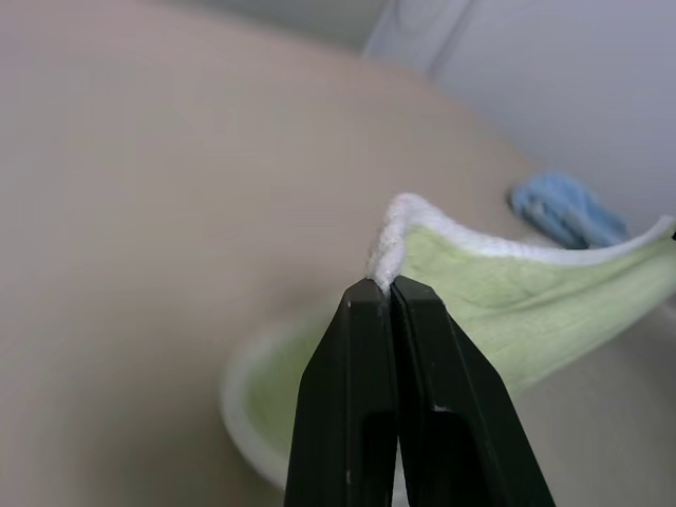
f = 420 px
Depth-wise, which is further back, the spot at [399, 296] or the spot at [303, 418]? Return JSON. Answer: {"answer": "spot at [399, 296]"}
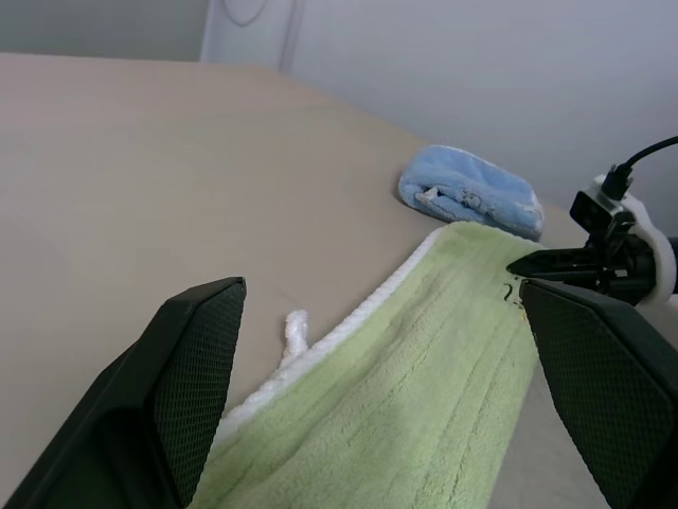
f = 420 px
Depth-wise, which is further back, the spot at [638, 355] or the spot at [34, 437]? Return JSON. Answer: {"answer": "spot at [34, 437]"}
